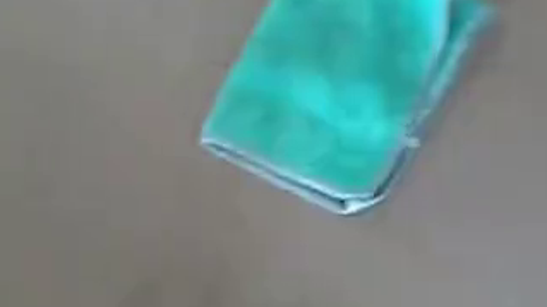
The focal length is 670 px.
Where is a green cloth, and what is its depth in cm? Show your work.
Location: (360, 42)
Edges: (258, 23), (426, 115)
Apparent size = √((426 − 258)² + (115 − 23)²) = 192 px
True size ≈ 11.2 cm
Distance = focal length × true size ÷ apparent size = 670 × 11.2 ÷ 192 = 39.1 cm
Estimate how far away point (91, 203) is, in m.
0.40
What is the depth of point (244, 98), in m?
0.38
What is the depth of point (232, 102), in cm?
38.5
